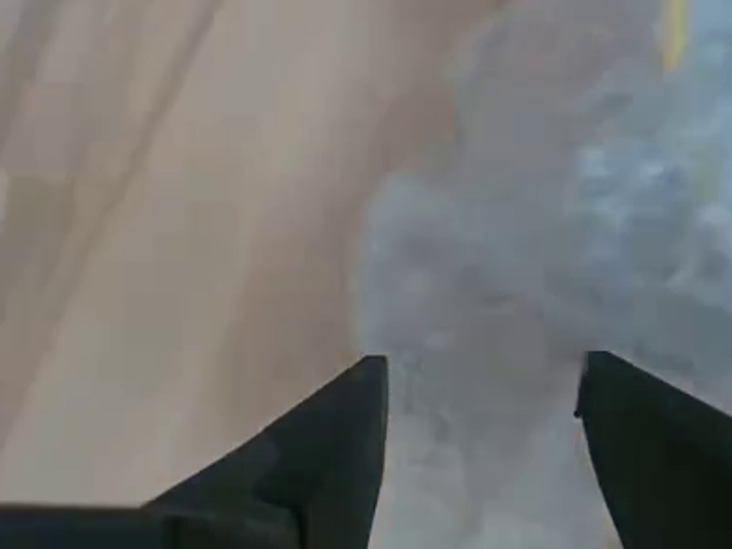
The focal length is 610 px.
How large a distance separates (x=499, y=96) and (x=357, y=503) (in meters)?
0.145

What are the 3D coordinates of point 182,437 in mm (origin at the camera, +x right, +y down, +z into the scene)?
(-50, 45, 171)

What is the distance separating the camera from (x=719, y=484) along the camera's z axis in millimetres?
62

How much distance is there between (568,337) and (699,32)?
11.3 cm

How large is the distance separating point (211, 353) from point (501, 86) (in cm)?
11.9

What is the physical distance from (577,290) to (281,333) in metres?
0.095

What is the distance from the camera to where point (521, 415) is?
189mm

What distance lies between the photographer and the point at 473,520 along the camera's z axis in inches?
7.37

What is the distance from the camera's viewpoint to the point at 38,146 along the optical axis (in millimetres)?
165

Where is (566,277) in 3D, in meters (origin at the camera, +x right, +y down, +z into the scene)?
(0.065, 0.001, 0.191)

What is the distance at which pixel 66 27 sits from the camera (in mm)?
166

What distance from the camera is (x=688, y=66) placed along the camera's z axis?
194 mm

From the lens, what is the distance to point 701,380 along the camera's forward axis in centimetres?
20.4

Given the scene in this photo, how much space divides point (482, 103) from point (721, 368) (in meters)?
0.126

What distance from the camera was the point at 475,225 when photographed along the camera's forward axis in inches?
7.34

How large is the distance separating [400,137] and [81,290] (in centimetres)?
9.8

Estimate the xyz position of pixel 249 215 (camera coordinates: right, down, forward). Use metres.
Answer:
(-0.032, -0.017, 0.175)

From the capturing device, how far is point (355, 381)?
0.091 metres
